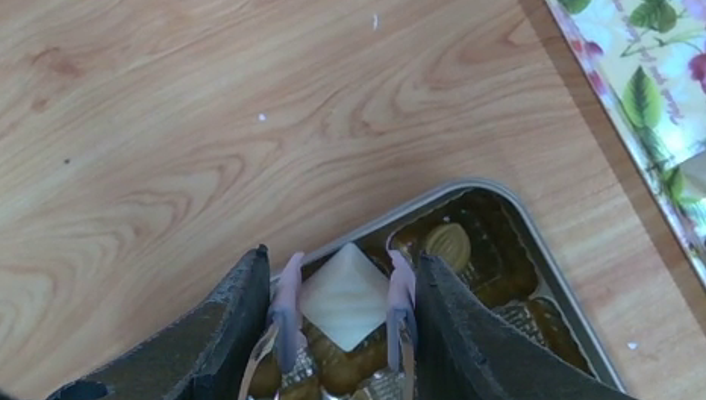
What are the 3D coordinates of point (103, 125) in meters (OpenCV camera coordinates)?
(-0.112, -0.034, 0.292)

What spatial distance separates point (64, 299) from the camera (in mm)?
291

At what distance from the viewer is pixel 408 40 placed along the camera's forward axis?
0.927ft

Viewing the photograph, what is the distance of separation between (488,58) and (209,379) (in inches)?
9.06

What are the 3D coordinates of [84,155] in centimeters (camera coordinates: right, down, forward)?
(-12.1, -2.0, 29.2)

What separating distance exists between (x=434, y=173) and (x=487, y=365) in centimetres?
19.7

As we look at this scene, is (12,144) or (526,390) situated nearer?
(526,390)

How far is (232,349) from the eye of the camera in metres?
0.091

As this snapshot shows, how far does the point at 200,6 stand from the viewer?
29.0 centimetres

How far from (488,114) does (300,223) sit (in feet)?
0.305

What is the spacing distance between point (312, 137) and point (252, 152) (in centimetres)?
2.7

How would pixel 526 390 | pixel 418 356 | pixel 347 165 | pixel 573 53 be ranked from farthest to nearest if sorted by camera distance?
pixel 347 165 → pixel 573 53 → pixel 418 356 → pixel 526 390

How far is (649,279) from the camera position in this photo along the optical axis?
0.892 feet

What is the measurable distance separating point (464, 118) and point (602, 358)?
11.3 centimetres

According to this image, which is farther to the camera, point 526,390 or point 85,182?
point 85,182

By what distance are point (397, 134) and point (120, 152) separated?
0.123 meters

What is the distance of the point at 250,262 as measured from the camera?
13.5 centimetres

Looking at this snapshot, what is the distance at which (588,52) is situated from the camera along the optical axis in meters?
0.273

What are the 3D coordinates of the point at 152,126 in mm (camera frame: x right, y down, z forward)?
(-89, -33, 290)

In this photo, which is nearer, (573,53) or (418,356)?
(418,356)

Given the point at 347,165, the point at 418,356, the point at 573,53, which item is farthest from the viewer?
the point at 347,165

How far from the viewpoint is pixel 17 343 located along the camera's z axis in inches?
11.50

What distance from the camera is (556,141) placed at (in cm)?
27.6
